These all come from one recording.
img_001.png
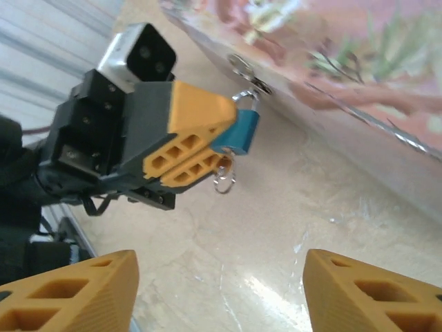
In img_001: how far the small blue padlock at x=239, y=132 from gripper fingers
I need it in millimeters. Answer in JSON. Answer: {"answer_mm": 78}
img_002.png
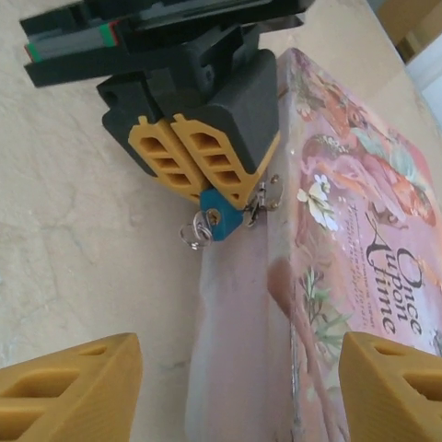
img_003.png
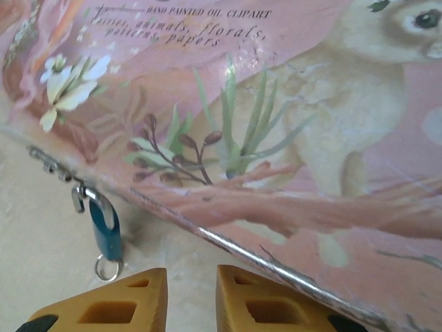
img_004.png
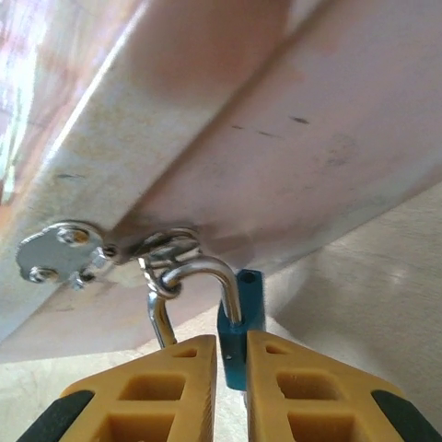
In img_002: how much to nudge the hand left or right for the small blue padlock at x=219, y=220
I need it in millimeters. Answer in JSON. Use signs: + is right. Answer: {"right_mm": -11}
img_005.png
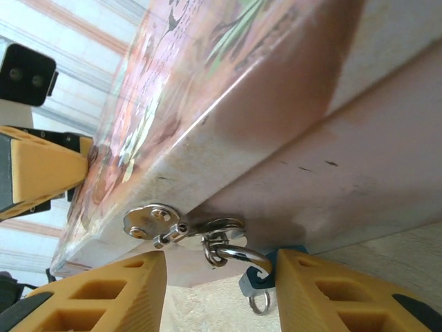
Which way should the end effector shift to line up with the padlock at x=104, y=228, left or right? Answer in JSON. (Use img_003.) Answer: {"answer": "left"}
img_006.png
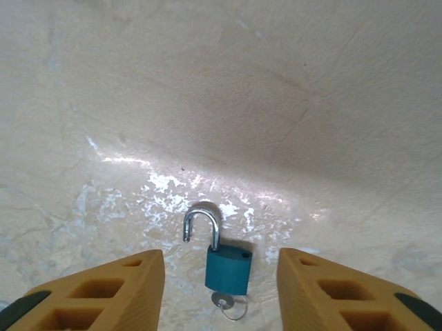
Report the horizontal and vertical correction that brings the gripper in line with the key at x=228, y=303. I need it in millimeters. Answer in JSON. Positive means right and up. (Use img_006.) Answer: {"right_mm": 4, "up_mm": -74}
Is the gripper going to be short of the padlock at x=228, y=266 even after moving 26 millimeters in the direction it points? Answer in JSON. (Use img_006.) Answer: {"answer": true}
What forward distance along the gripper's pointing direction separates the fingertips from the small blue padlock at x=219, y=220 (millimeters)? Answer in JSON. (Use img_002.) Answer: {"answer_mm": 85}
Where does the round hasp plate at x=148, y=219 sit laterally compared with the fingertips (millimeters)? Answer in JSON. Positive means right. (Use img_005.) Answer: {"right_mm": -20}
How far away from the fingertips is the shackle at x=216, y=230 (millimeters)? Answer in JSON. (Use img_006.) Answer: {"answer_mm": 54}
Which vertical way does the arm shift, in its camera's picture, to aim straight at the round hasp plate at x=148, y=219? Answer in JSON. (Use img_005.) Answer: {"answer": "up"}
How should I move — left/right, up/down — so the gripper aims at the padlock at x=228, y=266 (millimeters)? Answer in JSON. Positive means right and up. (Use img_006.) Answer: {"right_mm": 4, "up_mm": -41}
